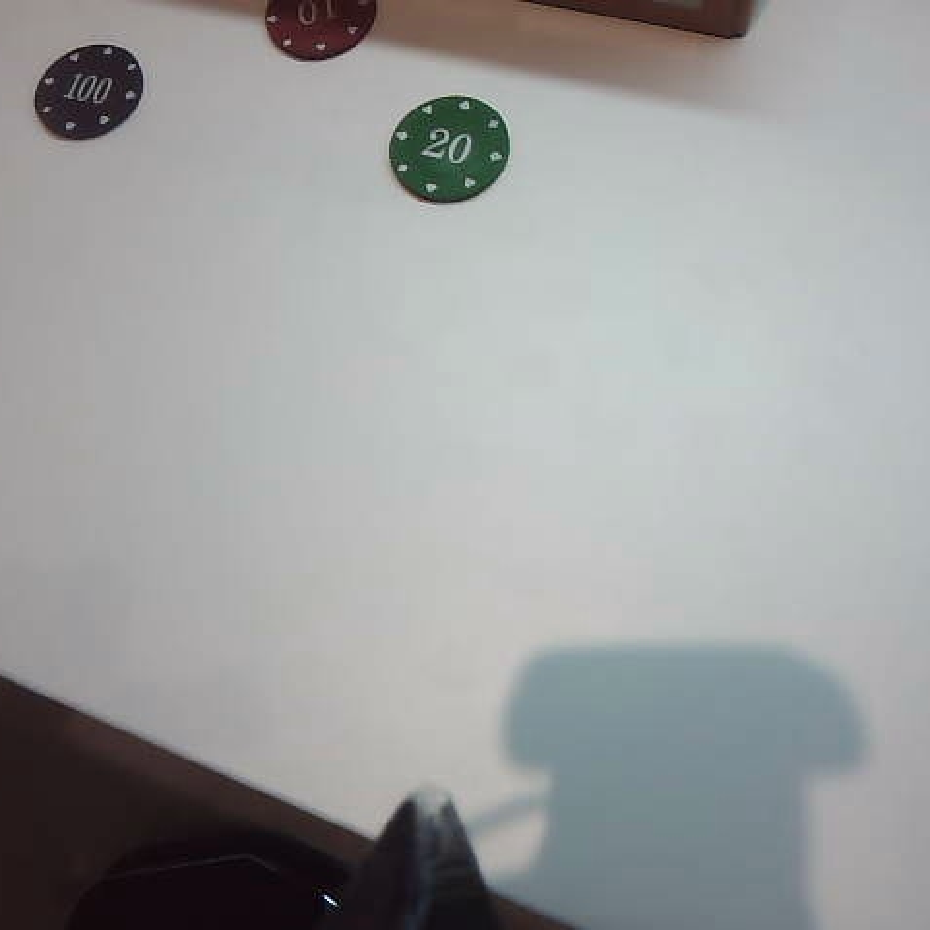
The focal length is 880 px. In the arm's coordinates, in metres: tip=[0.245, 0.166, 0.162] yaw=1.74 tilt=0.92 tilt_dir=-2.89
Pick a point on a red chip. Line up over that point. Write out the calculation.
Red chip: at (314, 30)
Where the gripper would land: (535, 802)
Gap right in the image ≈ -0.076 m
Gap up in the image ≈ 0.247 m
Image right, in the arm's axes = (cos(yaw), sin(yaw)) = (cos(1.74), sin(1.74)) = (-0.168, 0.986)
Image up, in the arm's axes = (-sin(yaw), cos(yaw)) = (-0.986, -0.168)
Move = gap right × image right + gap up × image up = -0.076 × (-0.168, 0.986) + 0.247 × (-0.986, -0.168) = (-0.231, -0.116) m
Target = tip + move = (0.245, 0.166) + (-0.231, -0.116) = (0.014, 0.050) m
Length of the move = √((-0.231)² + (-0.116)²) = 0.258 m
Lined up already (within 0.02 m)? 0.258 ≥ 0.02, so no
